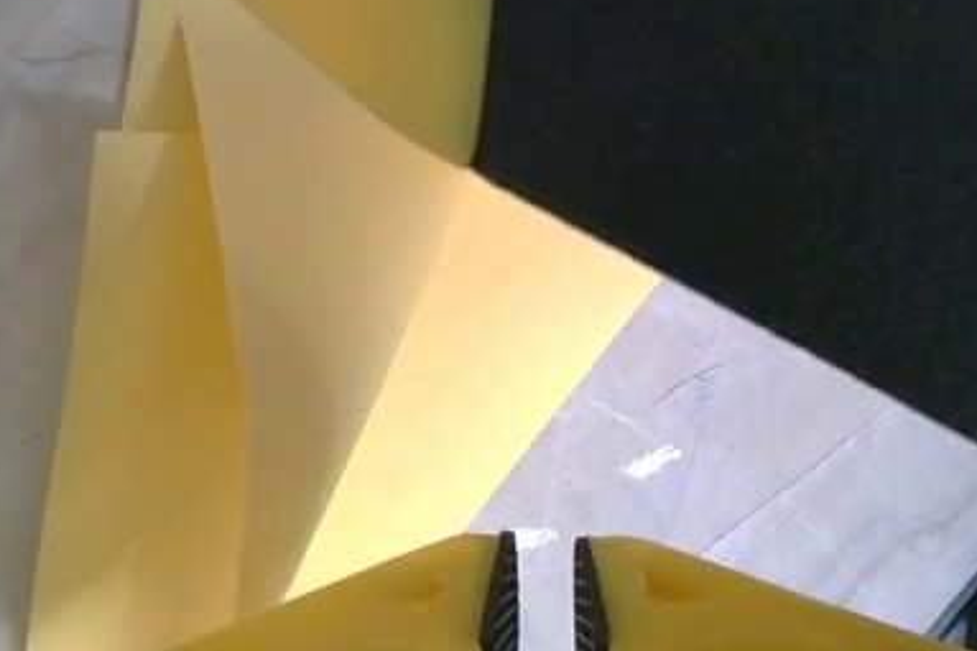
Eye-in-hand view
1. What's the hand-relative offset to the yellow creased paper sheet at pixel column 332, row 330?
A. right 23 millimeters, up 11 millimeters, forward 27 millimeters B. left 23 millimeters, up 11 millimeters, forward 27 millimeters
B. left 23 millimeters, up 11 millimeters, forward 27 millimeters
